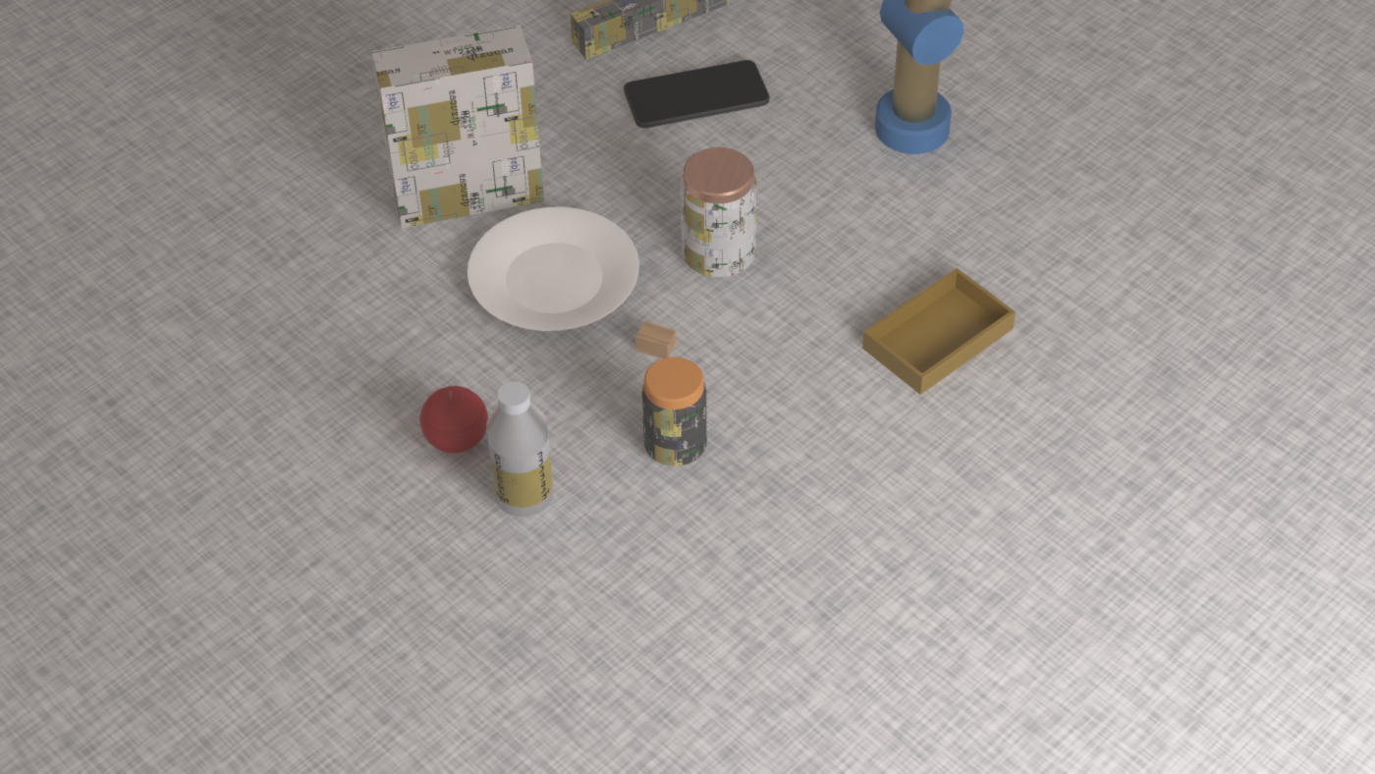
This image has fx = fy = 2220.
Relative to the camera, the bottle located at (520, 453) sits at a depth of 2.1 m.
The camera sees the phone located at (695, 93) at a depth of 2.6 m.
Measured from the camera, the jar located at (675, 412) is 2.1 m away.
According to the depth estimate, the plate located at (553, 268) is 2.4 m from the camera.
